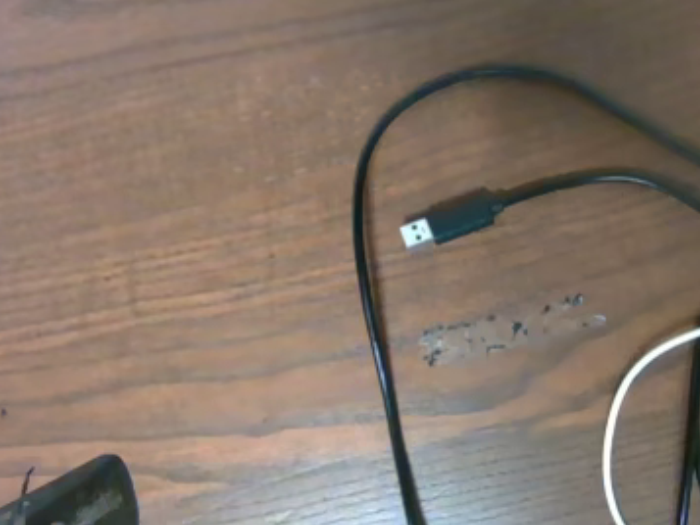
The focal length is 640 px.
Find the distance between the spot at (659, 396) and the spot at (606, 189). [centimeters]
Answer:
Taking depth into account, the spot at (659, 396) and the spot at (606, 189) are 9.3 cm apart.
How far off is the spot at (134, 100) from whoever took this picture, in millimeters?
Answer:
Seen from the camera, the spot at (134, 100) lies at a depth of 325 mm.
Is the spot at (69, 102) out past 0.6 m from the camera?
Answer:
no
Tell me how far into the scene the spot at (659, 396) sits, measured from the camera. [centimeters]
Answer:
From where the picture was taken, the spot at (659, 396) is about 25.2 cm away.
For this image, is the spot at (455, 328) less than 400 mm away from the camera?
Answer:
yes
